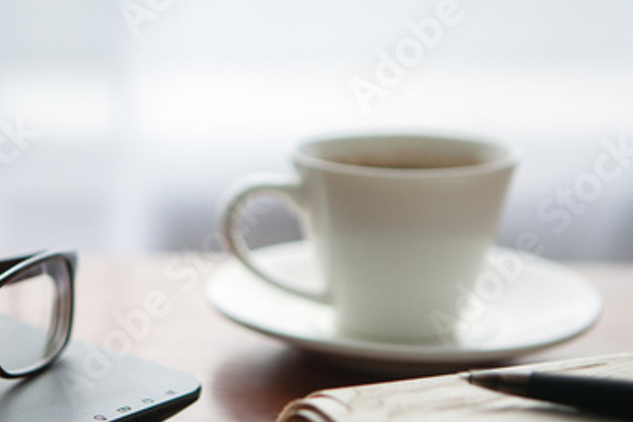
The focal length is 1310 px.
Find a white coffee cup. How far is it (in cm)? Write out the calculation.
Location: (389, 225)
Opposite edges: (225, 232), (497, 218)
Size in pixels = √((497 − 225)² + (232 − 218)²) = 272 px
Real size ≈ 9.6 cm
Distance = focal length × real size ÷ size in pixels = 1310 × 9.6 ÷ 272 = 46.2 cm
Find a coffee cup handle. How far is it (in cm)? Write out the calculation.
Location: (236, 236)
Opposite edges: (247, 176), (282, 288)
Size in pixels = √((282 − 247)² + (288 − 176)²) = 117 px
Real size ≈ 4.4 cm
Distance = focal length × real size ÷ size in pixels = 1310 × 4.4 ÷ 117 = 49.3 cm
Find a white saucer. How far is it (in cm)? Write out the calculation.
Location: (483, 341)
Opposite edges: (211, 301), (595, 319)
Size in pixels = √((595 − 211)² + (319 − 301)²) = 384 px
Real size ≈ 14.5 cm
Distance = focal length × real size ÷ size in pixels = 1310 × 14.5 ÷ 384 = 49.5 cm
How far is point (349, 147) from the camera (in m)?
0.504
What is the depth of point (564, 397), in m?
0.344
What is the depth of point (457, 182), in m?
0.446
